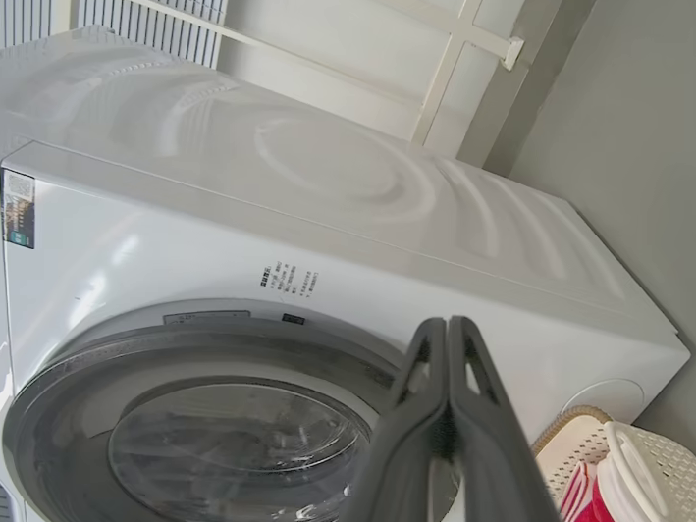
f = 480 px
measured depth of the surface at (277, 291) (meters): 0.448
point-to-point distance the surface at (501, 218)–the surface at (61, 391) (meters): 0.551
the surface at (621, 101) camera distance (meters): 0.813
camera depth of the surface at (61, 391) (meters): 0.459
